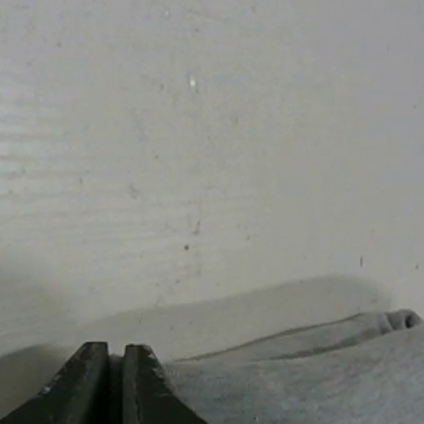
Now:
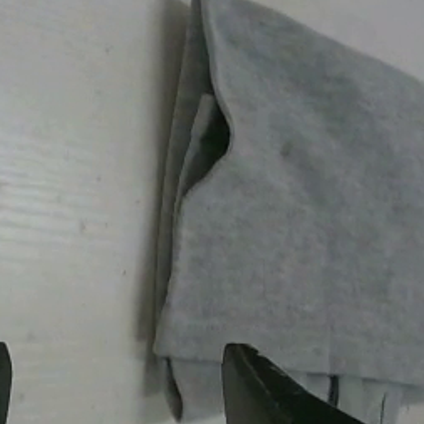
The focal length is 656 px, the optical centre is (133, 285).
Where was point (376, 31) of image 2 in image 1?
[347, 172]
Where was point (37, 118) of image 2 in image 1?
out of view
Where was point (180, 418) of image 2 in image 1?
out of view
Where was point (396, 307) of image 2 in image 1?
out of view
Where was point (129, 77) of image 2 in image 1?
out of view
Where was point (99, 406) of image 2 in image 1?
out of view
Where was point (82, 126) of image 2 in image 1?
out of view
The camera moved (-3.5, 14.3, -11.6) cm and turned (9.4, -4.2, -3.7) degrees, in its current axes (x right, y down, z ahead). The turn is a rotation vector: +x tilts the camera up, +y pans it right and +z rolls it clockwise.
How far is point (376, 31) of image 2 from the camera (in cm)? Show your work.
Match in image 1: (347, 172)
Lens distortion: small
Without the rotation = (347, 172) rotated by (-9.4, 4.2, 3.7) degrees = (402, 295)
Shift in y = 295 - 31 = 264 px
Pixels from centre = 295 - 285 = 10 px
Depth = (focal length · move down - pixels from centre · move ahead) / shift = (656 · 14.3 - 10 · (-11.6)) / 264 = (9380.8 - (-116)) / 264 = 9496.8 / 264 = 36.0 cm
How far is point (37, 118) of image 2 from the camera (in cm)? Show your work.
Match in image 1: out of view, so can't triangulate
Depth ≈ 21.8 cm
